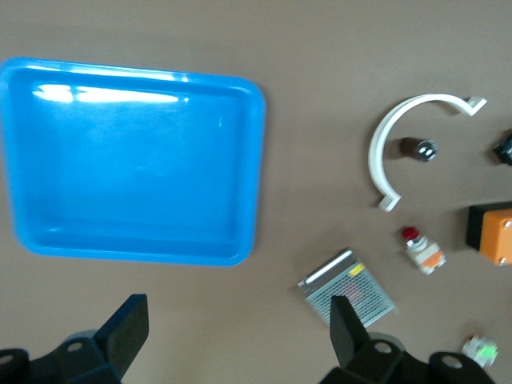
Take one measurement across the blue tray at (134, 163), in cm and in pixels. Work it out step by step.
True size ≈ 26.1 cm
Opposite edges: (118, 259), (134, 69)
Apparent size = √((134 - 118)² + (259 - 69)²) = 191 px
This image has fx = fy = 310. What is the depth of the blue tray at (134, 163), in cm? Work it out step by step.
Distance from the camera = focal length · true size / apparent size = 310 · 26.1 / 191 = 42.4 cm
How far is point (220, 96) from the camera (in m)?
0.42
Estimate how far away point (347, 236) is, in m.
0.49
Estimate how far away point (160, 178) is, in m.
0.45
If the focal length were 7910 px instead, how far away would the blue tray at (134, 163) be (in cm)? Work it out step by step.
Distance from the camera = focal length · true size / apparent size = 7910 · 26.1 / 191 = 1080.9 cm
